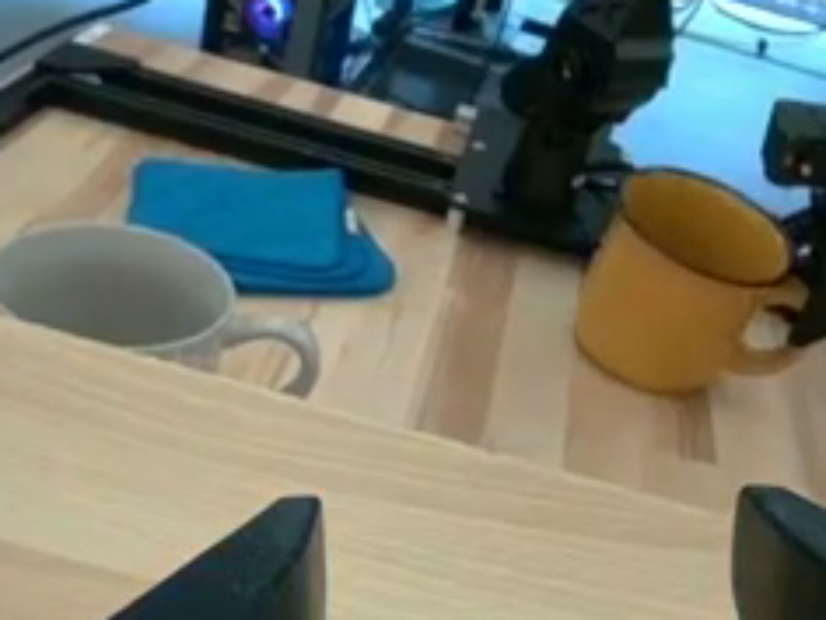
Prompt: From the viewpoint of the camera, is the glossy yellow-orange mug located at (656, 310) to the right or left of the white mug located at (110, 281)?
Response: right

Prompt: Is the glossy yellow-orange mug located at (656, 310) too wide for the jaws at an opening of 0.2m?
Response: No

